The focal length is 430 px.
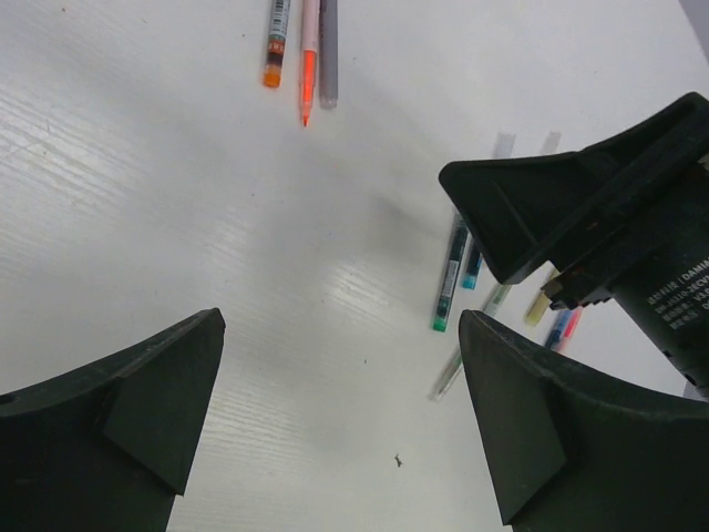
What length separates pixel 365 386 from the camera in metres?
0.318

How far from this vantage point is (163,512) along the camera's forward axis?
0.106 m

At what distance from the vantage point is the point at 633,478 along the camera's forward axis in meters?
0.060

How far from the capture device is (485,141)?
36.7 centimetres

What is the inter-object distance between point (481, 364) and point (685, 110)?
121mm

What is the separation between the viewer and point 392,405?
335 millimetres

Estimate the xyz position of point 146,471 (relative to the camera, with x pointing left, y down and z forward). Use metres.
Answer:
(0.048, 0.045, 0.097)

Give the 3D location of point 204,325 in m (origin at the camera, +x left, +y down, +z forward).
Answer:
(0.047, 0.016, 0.134)

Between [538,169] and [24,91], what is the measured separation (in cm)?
24.0

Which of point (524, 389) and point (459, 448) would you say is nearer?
point (524, 389)

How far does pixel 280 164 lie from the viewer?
26.8 centimetres

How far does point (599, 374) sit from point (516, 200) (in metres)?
0.133

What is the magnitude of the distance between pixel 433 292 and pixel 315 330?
108mm

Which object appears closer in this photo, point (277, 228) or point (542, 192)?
point (542, 192)

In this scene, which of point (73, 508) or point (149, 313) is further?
point (149, 313)

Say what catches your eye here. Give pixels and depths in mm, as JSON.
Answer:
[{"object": "translucent pen", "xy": [449, 376], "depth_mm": 366}, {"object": "green pen", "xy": [449, 278], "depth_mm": 350}]

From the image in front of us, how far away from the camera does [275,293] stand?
0.897ft

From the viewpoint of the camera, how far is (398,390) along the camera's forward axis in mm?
336
